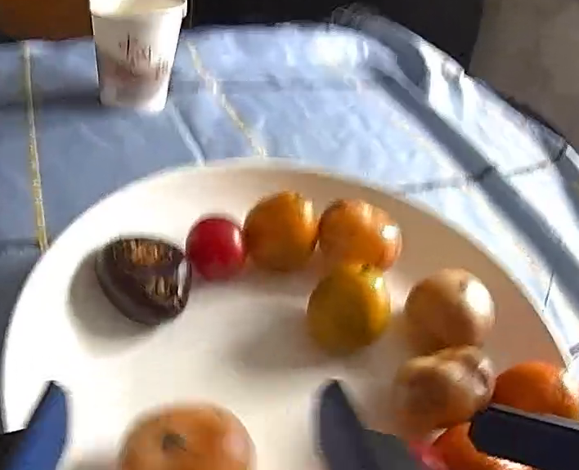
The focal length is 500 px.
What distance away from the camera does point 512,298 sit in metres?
0.259

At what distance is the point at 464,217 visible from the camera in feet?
1.185

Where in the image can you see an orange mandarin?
(186, 464)

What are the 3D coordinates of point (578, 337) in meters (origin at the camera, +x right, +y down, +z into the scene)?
(0.200, 0.064, 0.296)

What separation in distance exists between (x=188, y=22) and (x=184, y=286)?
1035 millimetres

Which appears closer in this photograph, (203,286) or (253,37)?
(203,286)

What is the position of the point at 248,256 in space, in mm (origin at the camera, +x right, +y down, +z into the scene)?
(-21, 11, 261)

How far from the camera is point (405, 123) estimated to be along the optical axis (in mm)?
457

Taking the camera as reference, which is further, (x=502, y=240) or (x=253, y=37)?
(x=253, y=37)

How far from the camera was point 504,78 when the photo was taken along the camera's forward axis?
1.555 m

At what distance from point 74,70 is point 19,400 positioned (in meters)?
0.340

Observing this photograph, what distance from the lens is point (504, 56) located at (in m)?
1.531

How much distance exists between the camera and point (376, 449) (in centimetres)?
9.1

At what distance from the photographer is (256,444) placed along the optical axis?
18.9 centimetres

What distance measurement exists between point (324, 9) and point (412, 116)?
884 millimetres

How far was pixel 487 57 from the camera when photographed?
158.1 cm

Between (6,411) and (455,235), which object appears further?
(455,235)

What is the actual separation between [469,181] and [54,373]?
0.350 metres
